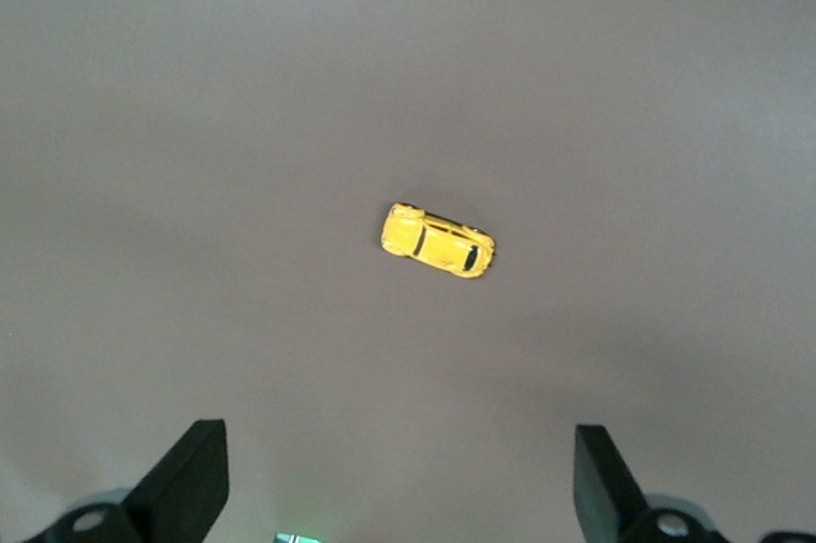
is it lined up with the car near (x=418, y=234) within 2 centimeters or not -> yes
